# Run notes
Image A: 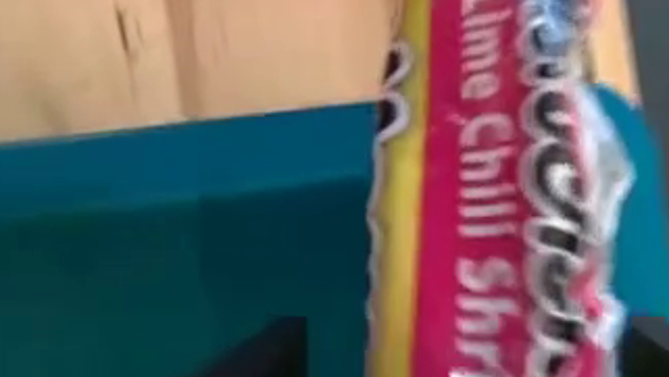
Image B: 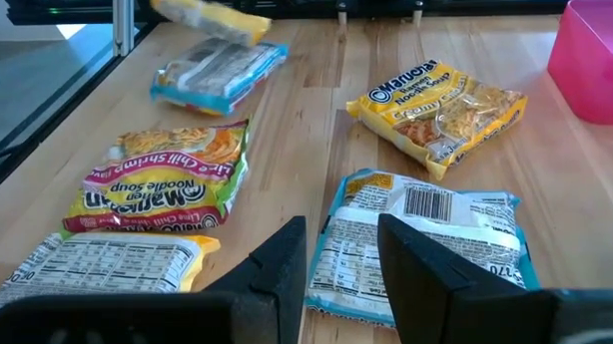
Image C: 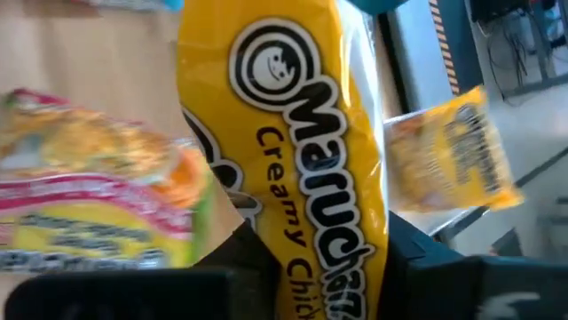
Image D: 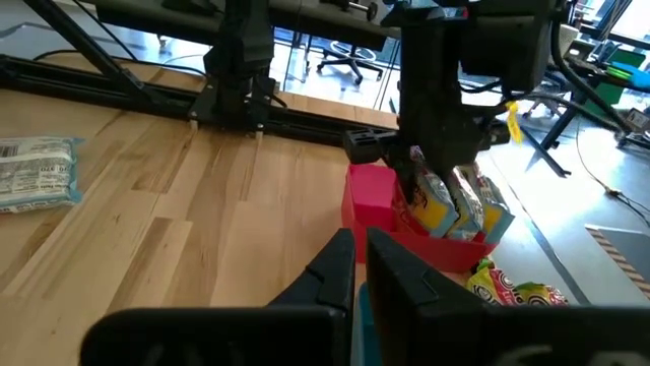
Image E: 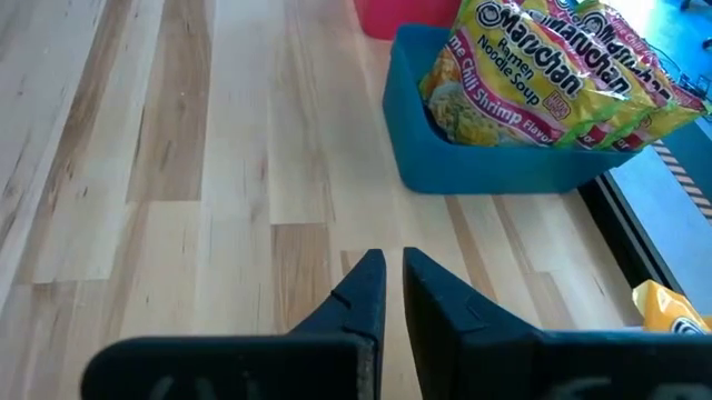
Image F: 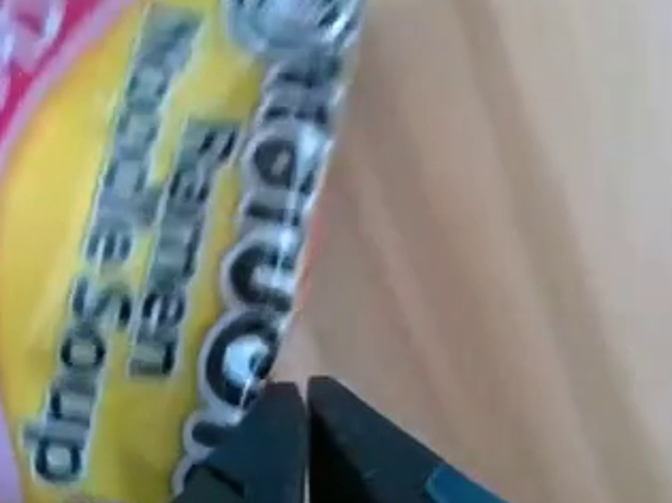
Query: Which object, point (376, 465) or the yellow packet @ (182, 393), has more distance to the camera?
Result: The yellow packet @ (182, 393)
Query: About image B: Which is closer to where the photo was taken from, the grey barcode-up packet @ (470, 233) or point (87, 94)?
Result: The grey barcode-up packet @ (470, 233)
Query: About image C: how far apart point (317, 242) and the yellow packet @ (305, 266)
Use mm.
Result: 7 millimeters
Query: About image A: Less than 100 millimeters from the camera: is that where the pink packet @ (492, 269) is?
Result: Yes
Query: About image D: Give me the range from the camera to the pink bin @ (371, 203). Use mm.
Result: 455 millimeters
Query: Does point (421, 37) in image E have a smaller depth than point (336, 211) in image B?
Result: No
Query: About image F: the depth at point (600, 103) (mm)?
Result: 144 millimeters
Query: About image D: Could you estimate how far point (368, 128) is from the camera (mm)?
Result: 644 millimeters
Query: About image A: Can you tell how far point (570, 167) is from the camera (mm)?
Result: 86 millimeters
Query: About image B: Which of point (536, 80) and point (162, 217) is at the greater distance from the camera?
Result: Point (536, 80)
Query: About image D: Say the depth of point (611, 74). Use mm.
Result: 2331 millimeters
